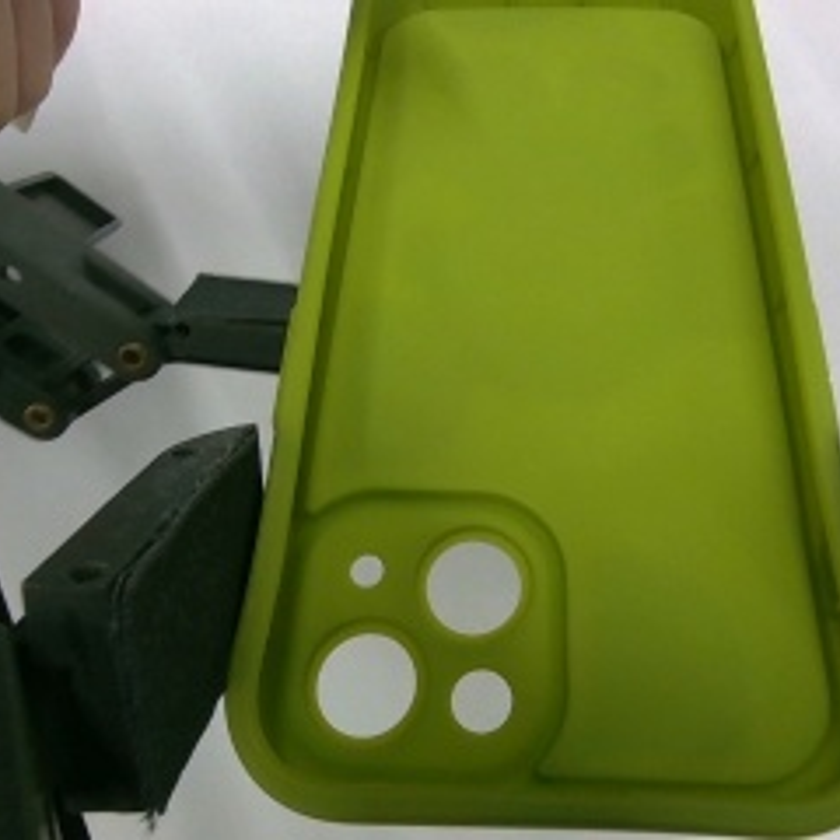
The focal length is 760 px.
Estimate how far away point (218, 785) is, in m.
0.225
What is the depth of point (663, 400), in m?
0.101
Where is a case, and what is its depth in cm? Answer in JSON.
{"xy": [568, 351], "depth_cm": 10.5}
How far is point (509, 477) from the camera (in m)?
0.096
